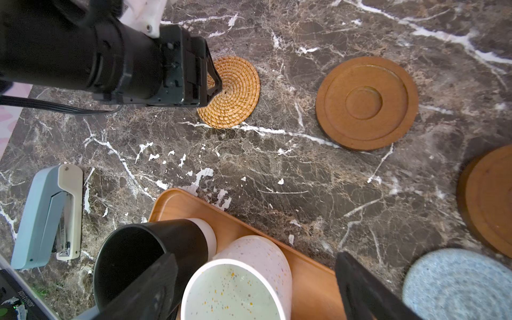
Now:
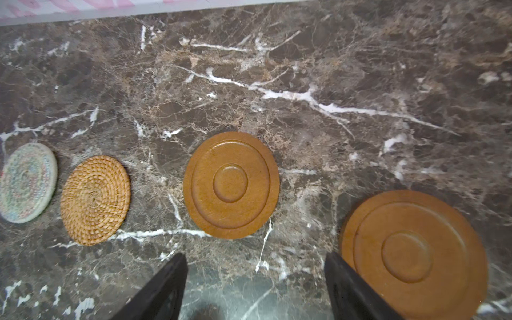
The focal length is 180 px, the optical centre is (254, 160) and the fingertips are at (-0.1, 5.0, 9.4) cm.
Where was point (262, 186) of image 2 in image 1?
[396, 112]
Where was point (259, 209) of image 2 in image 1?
[389, 130]
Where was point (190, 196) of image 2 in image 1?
[322, 106]
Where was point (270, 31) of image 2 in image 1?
out of view
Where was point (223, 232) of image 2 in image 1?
[349, 141]
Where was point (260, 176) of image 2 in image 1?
[396, 102]
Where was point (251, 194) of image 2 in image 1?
[382, 116]
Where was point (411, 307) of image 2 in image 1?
out of view
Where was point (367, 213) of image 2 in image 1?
[504, 156]
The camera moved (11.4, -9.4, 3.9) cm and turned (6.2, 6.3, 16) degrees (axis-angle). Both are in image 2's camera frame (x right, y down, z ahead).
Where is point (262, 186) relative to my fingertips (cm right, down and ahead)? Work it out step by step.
In image 1: (396, 112)
Lens distortion: small
Corrected for the turn = (396, 112) rotated by (-6.2, -6.3, -16) degrees = (349, 104)
Parallax in x = 349 - 262 = 87 px
Pixels from centre = 349 - 254 = 95 px
Depth = (focal length × move right - pixels from centre × move ahead) / parallax = (180 × 11.4 - 95 × 3.9) / 87 = (2052 - 370.5) / 87 = 1681.5 / 87 = 19.3 cm
Right of the camera ≈ 0.8 cm
Down from the camera ≈ 2.6 cm
From the fingertips = (right, down, depth) - fingertips = (0.8, 2.6, 19.3) - (-0.1, 5.0, 9.4) = (0.9, -2.4, 9.9) cm
If I closed now, would that point be between the fingertips? no
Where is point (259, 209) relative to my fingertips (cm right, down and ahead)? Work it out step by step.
In image 1: (389, 130)
Lens distortion: small
Corrected for the turn = (389, 130) rotated by (-6.2, -6.3, -16) degrees = (349, 121)
Parallax in x = 349 - 259 = 90 px
Pixels from centre = 349 - 254 = 95 px
Depth = (focal length × move right - pixels from centre × move ahead) / parallax = (180 × 11.4 - 95 × 3.9) / 90 = (2052 - 370.5) / 90 = 1681.5 / 90 = 18.7 cm
Right of the camera ≈ 0.5 cm
Down from the camera ≈ 4.8 cm
From the fingertips = (right, down, depth) - fingertips = (0.5, 4.8, 18.7) - (-0.1, 5.0, 9.4) = (0.6, -0.2, 9.3) cm
If I closed now, would that point be between the fingertips? no
